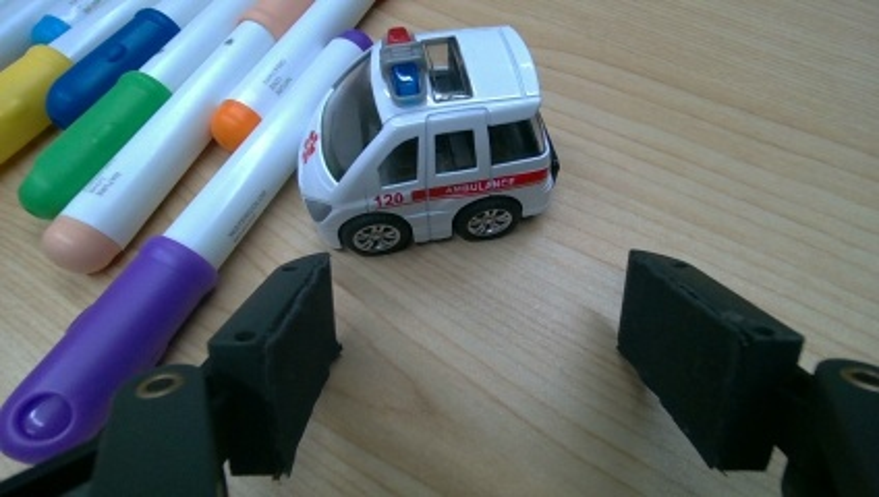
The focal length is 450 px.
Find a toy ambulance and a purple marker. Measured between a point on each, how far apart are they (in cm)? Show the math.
Toy ambulance: pixel (430, 139), depth ≈ 9.0 cm
Purple marker: pixel (156, 280), depth ≈ 9.6 cm
Difference across the image ≈ 6.5 cm
Depth difference = 9.6 - 9.0 = 0.6 cm
Total distance = sqrt(difference across the image^2 + depth difference^2) = sqrt(6.5^2 + 0.6^2) = 6.5 cm
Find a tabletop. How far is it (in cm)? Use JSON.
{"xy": [672, 123], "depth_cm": 14.2}
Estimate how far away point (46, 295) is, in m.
0.109
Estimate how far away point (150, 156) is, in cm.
11.6
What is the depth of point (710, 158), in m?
0.135
